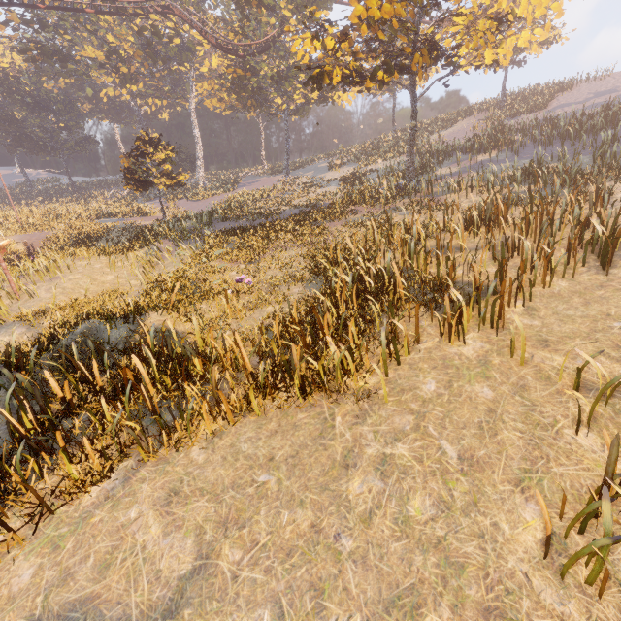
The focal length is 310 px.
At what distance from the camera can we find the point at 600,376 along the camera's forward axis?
4.38m

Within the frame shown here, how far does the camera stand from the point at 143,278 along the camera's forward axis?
1700 cm

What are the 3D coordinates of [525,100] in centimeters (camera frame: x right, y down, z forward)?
(2418, -2364, 3494)

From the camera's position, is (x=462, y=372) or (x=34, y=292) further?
(x=34, y=292)

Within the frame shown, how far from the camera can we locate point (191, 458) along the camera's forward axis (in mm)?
5410

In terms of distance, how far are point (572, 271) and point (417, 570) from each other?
8.22 meters

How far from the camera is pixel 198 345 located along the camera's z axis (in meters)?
8.57

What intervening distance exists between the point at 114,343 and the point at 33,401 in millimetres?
2303

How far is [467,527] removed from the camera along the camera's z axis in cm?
371

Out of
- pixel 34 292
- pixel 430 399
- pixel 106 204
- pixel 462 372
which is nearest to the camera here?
pixel 430 399

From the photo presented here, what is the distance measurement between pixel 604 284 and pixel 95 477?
11085 millimetres

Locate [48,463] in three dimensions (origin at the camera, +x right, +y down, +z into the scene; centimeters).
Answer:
(-460, 268, 544)

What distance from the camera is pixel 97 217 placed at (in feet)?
111

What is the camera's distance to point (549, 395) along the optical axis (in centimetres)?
503

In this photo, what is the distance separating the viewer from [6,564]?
163 inches

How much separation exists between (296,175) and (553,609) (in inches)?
1805

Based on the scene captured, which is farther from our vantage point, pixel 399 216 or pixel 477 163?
pixel 477 163

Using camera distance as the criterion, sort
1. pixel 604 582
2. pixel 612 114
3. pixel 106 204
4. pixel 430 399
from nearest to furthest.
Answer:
pixel 604 582 < pixel 430 399 < pixel 612 114 < pixel 106 204

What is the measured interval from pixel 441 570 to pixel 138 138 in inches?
1350

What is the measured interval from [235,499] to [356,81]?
57.1 ft

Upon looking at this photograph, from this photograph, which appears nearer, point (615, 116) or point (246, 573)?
point (246, 573)

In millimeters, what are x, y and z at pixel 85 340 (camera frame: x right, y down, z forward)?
(-6980, 920, 9648)

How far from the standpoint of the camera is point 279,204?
2608 cm
